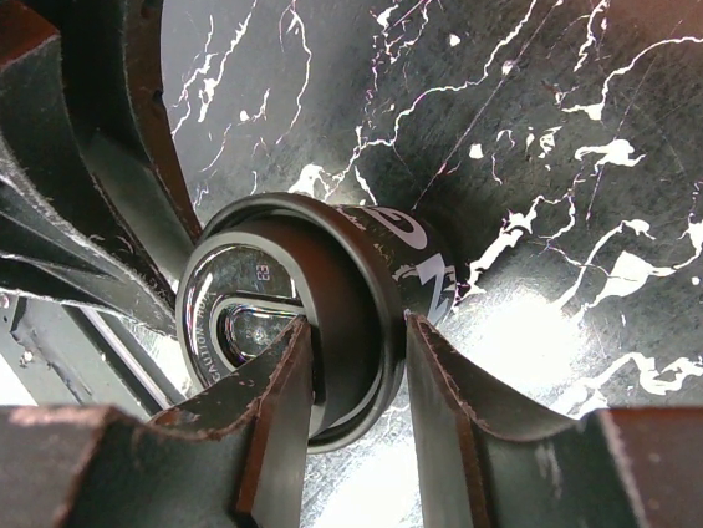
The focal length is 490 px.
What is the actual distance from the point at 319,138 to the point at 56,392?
1.167 ft

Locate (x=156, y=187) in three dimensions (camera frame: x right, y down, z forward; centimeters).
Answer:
(-6.6, -2.6, 16.5)

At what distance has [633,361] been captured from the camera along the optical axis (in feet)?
0.640

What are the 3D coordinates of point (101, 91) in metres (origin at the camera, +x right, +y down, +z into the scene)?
(-0.072, -0.049, 0.140)

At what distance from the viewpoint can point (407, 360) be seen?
0.137m

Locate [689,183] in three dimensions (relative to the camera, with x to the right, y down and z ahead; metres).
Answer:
(0.125, -0.030, 0.174)

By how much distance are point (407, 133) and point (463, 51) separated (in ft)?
0.141

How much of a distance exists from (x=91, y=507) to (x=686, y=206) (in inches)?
8.06

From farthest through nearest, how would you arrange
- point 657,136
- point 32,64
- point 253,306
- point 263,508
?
point 657,136 > point 253,306 > point 32,64 > point 263,508

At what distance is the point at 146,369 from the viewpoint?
0.374m

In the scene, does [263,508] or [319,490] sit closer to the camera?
[263,508]

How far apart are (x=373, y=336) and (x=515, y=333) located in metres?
0.101

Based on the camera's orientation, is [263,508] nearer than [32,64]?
Yes

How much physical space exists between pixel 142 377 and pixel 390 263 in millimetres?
290

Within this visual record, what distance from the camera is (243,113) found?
10.92 inches

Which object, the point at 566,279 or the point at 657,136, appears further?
the point at 566,279

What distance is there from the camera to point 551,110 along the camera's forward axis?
194 millimetres

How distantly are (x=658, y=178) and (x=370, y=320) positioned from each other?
0.126 meters

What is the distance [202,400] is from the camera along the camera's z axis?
3.29 inches

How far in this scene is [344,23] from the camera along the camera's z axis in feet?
0.771

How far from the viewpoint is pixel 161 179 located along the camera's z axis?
0.163 m

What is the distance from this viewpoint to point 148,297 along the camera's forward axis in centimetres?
16.3

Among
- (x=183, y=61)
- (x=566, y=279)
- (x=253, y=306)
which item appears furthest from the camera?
(x=183, y=61)
